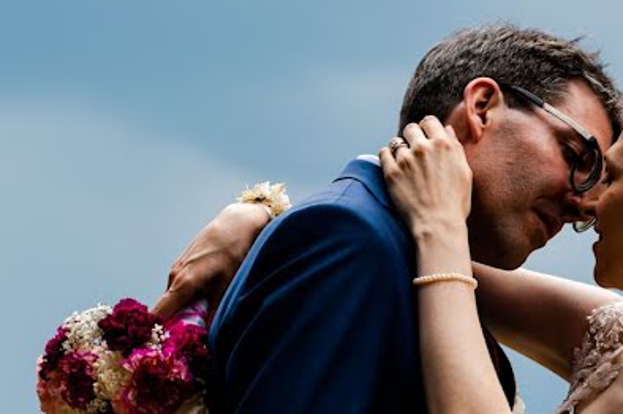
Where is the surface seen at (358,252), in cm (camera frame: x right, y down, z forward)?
(12, 11, 364)

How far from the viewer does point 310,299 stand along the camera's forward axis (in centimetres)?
357

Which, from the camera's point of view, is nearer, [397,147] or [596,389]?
[397,147]

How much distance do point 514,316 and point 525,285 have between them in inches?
4.7

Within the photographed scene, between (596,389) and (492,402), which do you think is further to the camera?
(596,389)

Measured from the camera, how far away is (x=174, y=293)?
434 centimetres

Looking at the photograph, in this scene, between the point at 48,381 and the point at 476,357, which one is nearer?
the point at 476,357

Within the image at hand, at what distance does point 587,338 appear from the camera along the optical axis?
16.6 feet

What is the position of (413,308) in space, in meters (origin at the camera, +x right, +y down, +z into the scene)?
(0.26, 0.26, 3.79)

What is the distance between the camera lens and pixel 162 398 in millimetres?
4025

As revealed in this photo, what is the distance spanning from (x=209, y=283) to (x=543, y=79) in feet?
3.75

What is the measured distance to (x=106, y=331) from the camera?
424 cm

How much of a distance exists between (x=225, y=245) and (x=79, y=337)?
0.51 metres

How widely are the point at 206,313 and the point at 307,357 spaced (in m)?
0.88

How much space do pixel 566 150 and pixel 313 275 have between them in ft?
3.35

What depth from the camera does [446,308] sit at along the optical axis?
3729 millimetres

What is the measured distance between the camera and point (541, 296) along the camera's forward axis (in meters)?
5.21

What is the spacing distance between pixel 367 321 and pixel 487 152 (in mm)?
763

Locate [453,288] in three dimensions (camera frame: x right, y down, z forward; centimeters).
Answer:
(36, 21, 375)

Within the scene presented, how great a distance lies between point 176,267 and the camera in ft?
14.5

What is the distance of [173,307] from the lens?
4336 millimetres
